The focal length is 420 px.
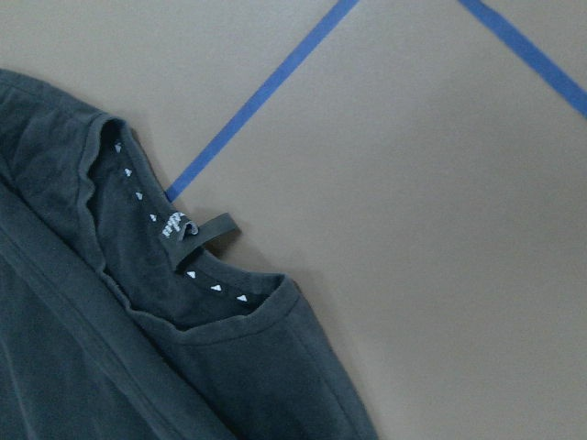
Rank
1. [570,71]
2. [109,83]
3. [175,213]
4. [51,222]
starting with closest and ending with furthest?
1. [570,71]
2. [175,213]
3. [109,83]
4. [51,222]

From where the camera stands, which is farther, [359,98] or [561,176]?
[359,98]

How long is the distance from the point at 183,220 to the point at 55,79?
0.172 m

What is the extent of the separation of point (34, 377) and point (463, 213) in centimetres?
36.8

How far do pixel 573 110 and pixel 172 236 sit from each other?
0.263m

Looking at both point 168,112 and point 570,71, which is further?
point 168,112

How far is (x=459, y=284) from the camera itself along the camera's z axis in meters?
0.253

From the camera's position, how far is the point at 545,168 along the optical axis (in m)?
0.237

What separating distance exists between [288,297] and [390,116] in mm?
131

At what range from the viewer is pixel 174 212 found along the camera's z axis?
0.310 metres

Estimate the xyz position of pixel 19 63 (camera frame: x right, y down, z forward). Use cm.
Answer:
(-23.5, -13.3, 36.1)

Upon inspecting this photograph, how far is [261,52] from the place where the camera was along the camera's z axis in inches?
11.42

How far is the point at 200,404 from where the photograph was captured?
0.293 meters

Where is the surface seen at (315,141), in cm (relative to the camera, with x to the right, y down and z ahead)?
(1.4, -5.1, 27.9)

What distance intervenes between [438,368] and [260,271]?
129mm

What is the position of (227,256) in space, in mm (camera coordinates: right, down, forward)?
(-48, 27, 302)

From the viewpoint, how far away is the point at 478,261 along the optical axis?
0.250 meters

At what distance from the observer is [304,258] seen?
283mm

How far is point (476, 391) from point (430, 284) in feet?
0.223

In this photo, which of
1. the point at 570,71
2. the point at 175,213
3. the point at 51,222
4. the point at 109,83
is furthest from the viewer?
the point at 51,222

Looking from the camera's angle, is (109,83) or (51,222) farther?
(51,222)

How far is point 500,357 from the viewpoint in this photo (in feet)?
0.811

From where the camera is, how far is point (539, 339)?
0.790 ft
